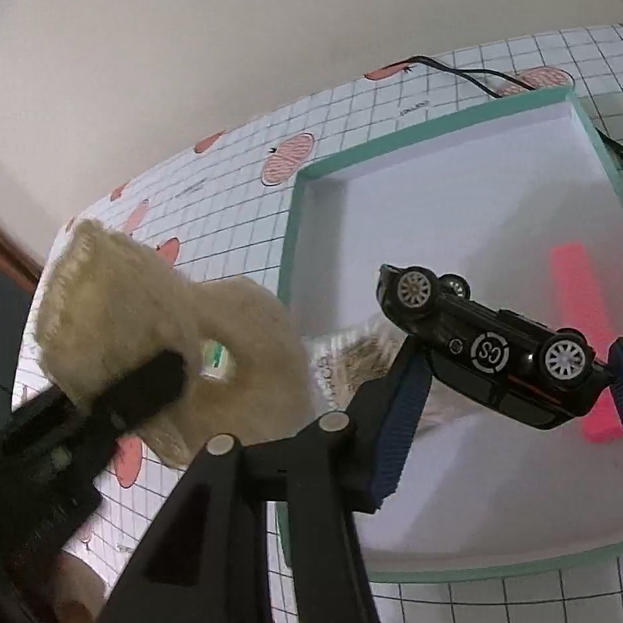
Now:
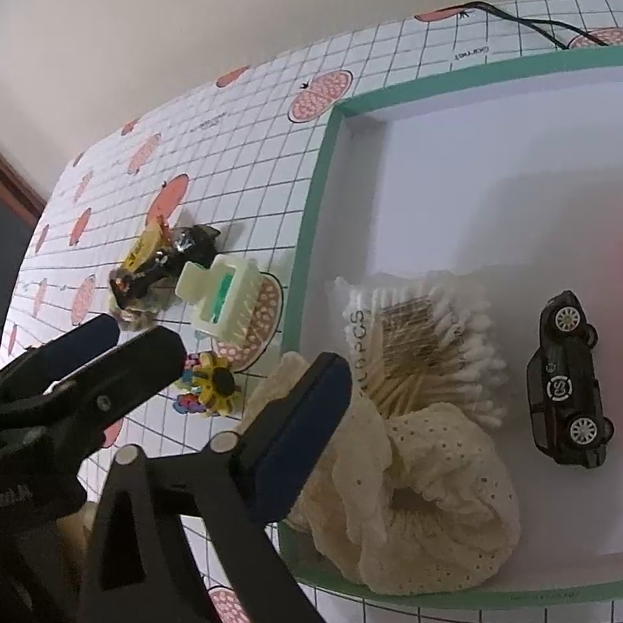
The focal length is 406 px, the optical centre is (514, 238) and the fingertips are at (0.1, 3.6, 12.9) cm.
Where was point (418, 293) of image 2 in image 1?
[365, 331]
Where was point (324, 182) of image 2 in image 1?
[295, 241]
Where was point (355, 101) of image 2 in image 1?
[316, 166]
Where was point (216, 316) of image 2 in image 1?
[216, 362]
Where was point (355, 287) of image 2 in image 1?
[319, 338]
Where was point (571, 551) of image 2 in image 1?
[518, 534]
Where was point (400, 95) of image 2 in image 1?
[354, 157]
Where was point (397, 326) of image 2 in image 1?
[354, 360]
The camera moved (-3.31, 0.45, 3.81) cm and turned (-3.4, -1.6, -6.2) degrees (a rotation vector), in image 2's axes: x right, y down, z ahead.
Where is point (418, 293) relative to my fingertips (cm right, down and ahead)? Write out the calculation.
In image 1: (365, 331)
Lens distortion: too large to triangulate
Depth ≈ 17.2 cm
Right of the camera ≈ -4.2 cm
Down from the camera ≈ 2.4 cm
From the fingertips = (right, down, depth) − fingertips = (-4.2, 2.4, 17.2) − (0.1, 3.6, 12.9) = (-4.3, -1.2, 4.3) cm
Would the fingertips close on that exact spot? no
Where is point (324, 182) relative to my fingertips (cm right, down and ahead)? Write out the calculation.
In image 1: (295, 241)
Lens distortion: too large to triangulate
Depth ≈ 23.1 cm
Right of the camera ≈ -11.8 cm
Down from the camera ≈ -3.4 cm
From the fingertips = (right, down, depth) − fingertips = (-11.8, -3.4, 23.1) − (0.1, 3.6, 12.9) = (-11.9, -7.0, 10.2) cm
Would the fingertips close on that exact spot? no
